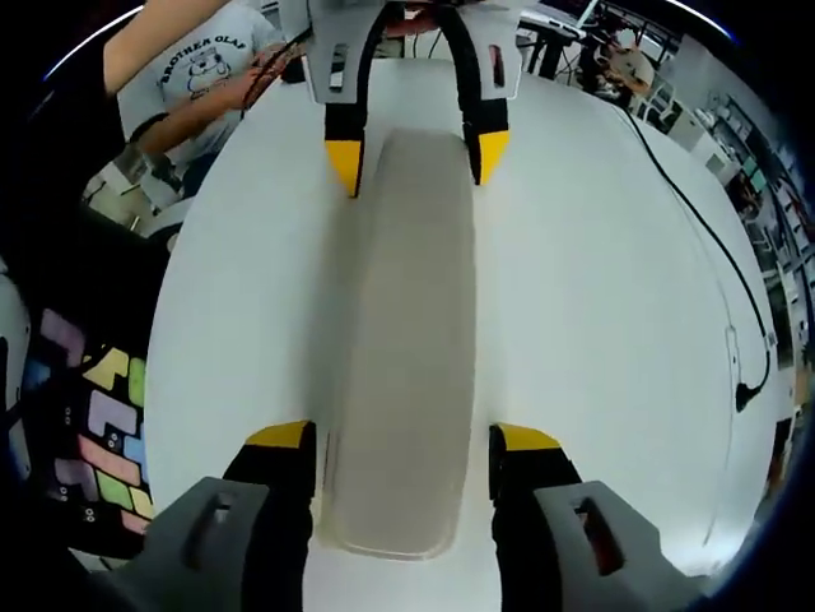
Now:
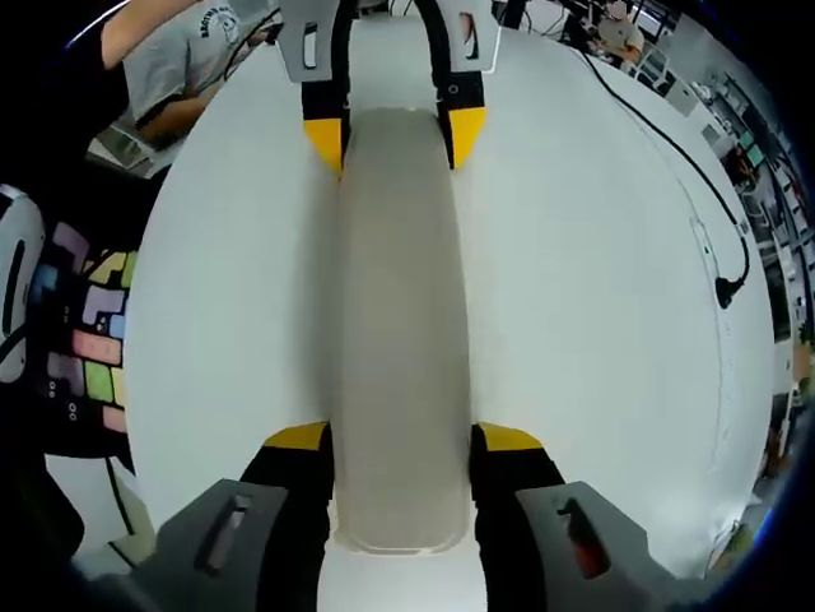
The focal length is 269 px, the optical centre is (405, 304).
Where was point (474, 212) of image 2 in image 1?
[566, 411]
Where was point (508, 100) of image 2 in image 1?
[591, 217]
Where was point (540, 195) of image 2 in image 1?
[622, 371]
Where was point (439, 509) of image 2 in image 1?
moved
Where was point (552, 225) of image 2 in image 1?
[626, 405]
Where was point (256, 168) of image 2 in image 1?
[292, 320]
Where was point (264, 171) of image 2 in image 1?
[305, 329]
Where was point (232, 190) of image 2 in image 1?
[261, 349]
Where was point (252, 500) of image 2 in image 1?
on the gripper
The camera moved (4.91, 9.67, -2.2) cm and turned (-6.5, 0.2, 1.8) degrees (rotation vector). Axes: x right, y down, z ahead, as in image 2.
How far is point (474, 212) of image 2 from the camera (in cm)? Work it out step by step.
In image 1: (566, 411)
Lens distortion: too large to triangulate
Estimated depth ≈ 14.9 cm
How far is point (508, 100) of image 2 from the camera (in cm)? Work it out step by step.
In image 1: (591, 217)
Lens distortion: too large to triangulate
Estimated depth ≈ 18.2 cm
